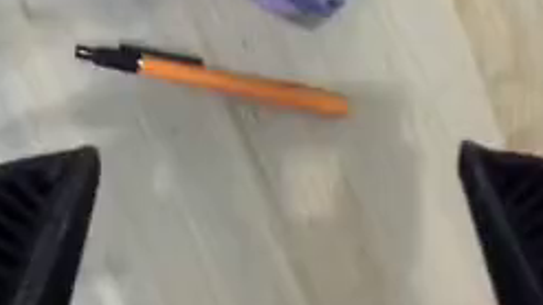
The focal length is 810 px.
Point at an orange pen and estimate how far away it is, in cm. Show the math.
Pixel: (214, 80)
Edge pixels: (80, 46), (348, 108)
Span in the image = √((348 − 80)² + (108 − 46)²) = 275 px
Actual span ≈ 14.1 cm
Distance = focal length × actual span / span in the image = 810 × 14.1 / 275 = 41.5 cm
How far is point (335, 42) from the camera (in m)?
0.429
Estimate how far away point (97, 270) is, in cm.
42.1
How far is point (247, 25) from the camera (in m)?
0.422
